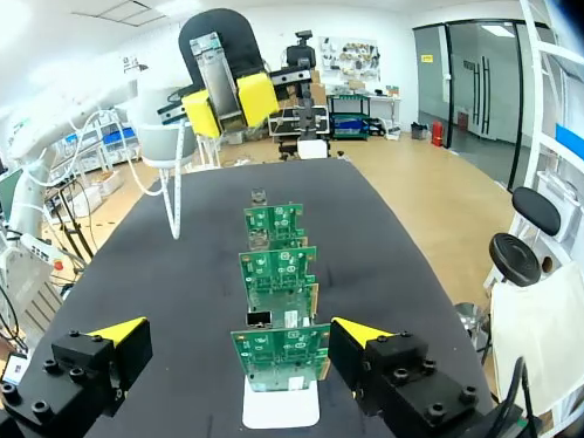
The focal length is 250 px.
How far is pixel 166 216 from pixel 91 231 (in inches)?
89.82

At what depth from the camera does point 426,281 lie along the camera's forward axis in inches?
13.64

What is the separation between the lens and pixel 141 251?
0.44 m

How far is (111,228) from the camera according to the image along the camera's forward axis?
1989mm

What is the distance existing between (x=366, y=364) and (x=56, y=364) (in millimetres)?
107

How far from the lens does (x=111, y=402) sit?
0.05 metres

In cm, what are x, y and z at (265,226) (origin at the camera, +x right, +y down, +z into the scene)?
(-3.0, 0.8, 27.3)

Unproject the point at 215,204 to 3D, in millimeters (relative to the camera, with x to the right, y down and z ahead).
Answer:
(-186, -37, 588)

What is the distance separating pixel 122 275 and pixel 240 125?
0.42 m

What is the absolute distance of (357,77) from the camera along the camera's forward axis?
3768mm

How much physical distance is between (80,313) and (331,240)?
47.9cm

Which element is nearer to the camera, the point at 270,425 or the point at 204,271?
the point at 270,425

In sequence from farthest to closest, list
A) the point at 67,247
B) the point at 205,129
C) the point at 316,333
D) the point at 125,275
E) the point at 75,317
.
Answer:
the point at 67,247, the point at 125,275, the point at 75,317, the point at 316,333, the point at 205,129

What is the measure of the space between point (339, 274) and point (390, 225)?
0.18m

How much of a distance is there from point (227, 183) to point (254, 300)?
1.668 ft

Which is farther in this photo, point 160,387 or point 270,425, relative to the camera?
point 160,387

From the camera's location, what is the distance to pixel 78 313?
0.941 ft

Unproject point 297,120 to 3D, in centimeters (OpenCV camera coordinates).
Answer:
(12.4, -143.7, 341.0)

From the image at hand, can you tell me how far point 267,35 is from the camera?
323.1cm

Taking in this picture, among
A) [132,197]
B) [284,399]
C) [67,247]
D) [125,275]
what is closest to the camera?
[284,399]

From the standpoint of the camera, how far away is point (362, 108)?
3.92m

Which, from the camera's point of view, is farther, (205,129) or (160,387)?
(160,387)

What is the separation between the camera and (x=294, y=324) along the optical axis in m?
0.26
